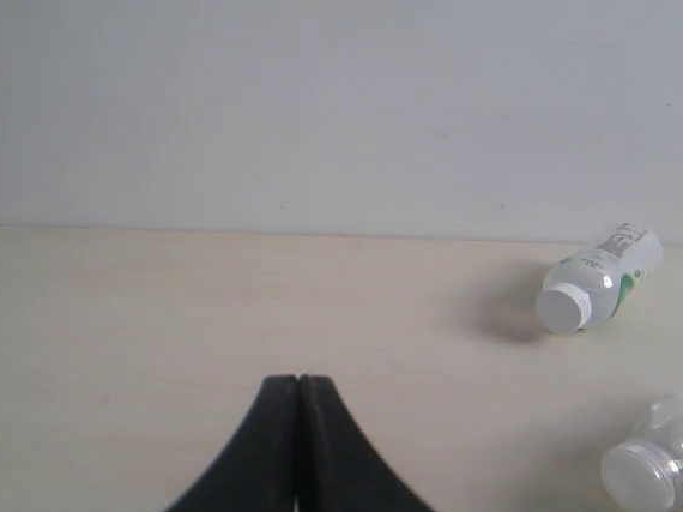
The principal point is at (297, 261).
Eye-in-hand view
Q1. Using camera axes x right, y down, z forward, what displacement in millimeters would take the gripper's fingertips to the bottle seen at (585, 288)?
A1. [239, -9, 378]

